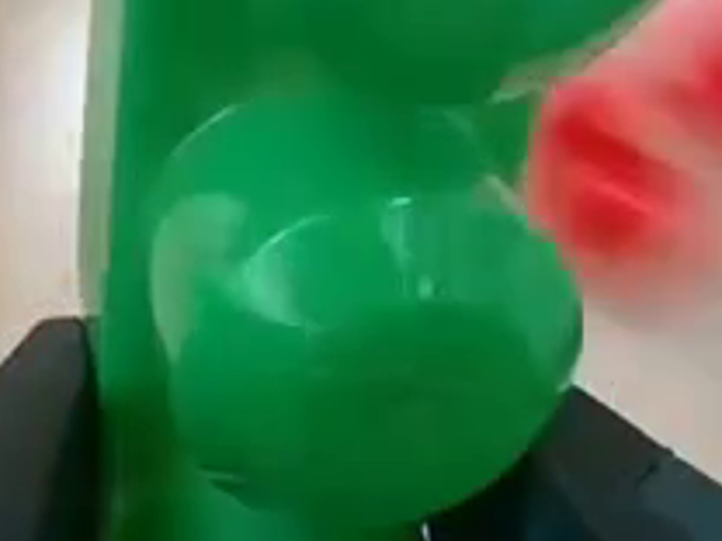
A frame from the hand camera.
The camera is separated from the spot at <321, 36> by 2.7 in.
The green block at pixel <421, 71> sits 2.7 in from the camera.
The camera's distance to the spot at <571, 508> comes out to 2.9 in.
